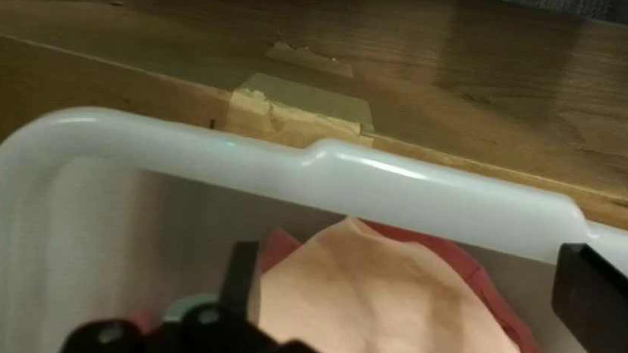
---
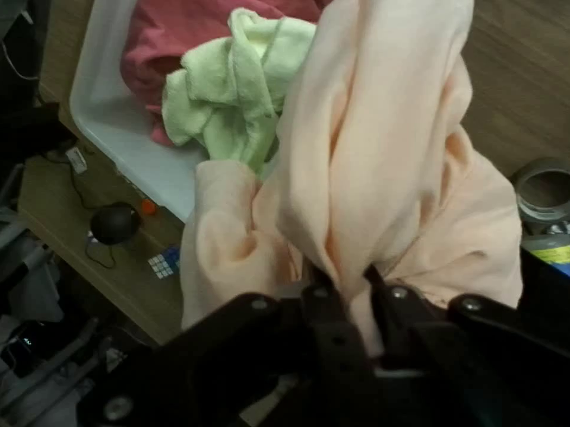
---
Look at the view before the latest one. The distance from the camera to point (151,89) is 251 millimetres.
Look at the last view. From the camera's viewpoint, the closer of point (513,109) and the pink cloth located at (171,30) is the pink cloth located at (171,30).
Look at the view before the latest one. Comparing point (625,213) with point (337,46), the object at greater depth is point (337,46).
